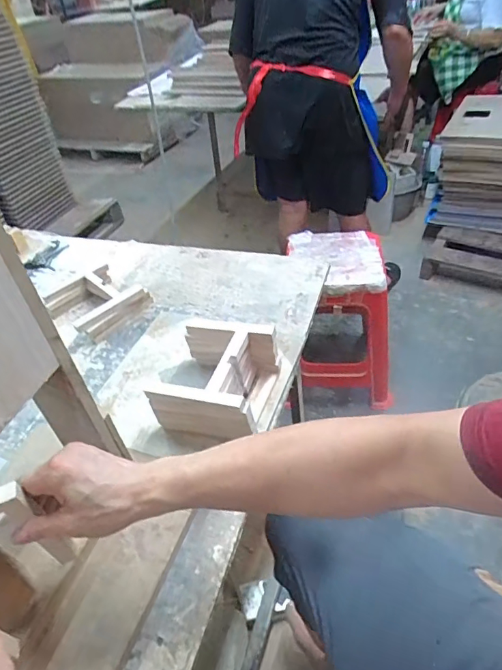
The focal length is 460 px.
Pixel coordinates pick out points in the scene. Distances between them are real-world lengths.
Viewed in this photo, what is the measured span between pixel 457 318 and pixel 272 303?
110.8 centimetres

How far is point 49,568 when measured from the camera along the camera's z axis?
537 mm

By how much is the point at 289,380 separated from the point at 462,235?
4.829 feet

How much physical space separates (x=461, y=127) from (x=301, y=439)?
72.39 inches

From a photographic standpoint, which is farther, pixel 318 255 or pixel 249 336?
pixel 318 255

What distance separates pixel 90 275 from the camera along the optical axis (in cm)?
95.8

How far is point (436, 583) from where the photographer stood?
55.5 centimetres

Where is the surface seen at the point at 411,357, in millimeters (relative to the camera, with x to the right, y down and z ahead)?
(579, 80, 1673)

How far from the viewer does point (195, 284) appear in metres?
0.996

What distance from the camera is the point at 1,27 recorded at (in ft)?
5.803

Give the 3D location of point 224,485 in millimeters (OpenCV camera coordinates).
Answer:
(-24, 137, 421)

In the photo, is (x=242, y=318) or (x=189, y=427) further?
(x=242, y=318)

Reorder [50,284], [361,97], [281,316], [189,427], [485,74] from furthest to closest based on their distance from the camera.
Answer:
1. [485,74]
2. [361,97]
3. [50,284]
4. [281,316]
5. [189,427]

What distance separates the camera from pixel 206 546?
0.591m

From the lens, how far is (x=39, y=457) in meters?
0.721

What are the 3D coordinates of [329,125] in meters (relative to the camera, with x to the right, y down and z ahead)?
(0.219, -0.585, 1.298)

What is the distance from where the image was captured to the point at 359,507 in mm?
415

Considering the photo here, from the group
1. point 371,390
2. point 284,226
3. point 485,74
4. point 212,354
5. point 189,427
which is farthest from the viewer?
point 485,74

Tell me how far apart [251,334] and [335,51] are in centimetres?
96.2

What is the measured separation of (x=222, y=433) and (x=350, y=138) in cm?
103.6

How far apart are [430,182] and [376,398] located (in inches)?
50.43

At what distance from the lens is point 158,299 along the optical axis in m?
0.970
